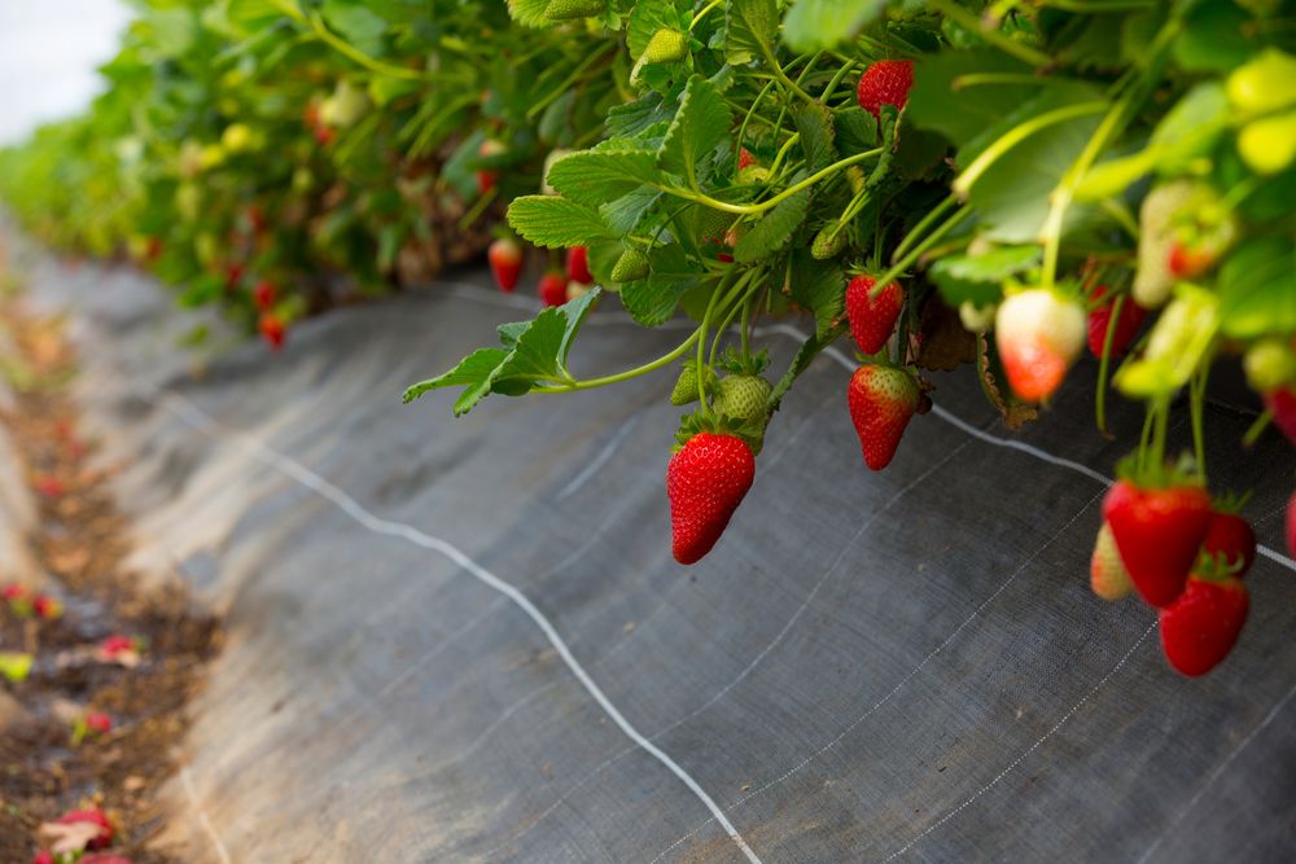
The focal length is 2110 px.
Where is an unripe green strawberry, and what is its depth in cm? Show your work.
Position in the image: (1108, 568)
Opposite edges: (1103, 522), (1113, 599)
Size in pixels = √((1113 − 1103)² + (599 − 522)²) = 78 px
Real size ≈ 2.3 cm
Depth = focal length × real size / size in pixels = 2110 × 2.3 / 78 = 62.2 cm
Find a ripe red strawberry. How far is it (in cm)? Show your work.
Position in the image: (705, 491)
Opposite edges: (681, 562), (726, 435)
Size in pixels = √((726 − 681)² + (562 − 435)²) = 135 px
Real size ≈ 4.7 cm
Depth = focal length × real size / size in pixels = 2110 × 4.7 / 135 = 73.5 cm
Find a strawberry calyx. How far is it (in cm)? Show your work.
Position in the image: (1159, 473)
Opposite edges: (1116, 470), (1204, 478)
Size in pixels = √((1204 − 1116)² + (478 − 470)²) = 88 px
Real size ≈ 2.5 cm
Depth = focal length × real size / size in pixels = 2110 × 2.5 / 88 = 59.9 cm
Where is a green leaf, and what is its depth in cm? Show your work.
Position in the image: (515, 359)
Opposite edges: (406, 400), (598, 294)
Size in pixels = √((598 − 406)² + (400 − 294)²) = 219 px
Real size ≈ 7.6 cm
Depth = focal length × real size / size in pixels = 2110 × 7.6 / 219 = 73.2 cm
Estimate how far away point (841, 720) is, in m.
0.802
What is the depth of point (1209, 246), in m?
0.542
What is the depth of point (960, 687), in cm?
76.6
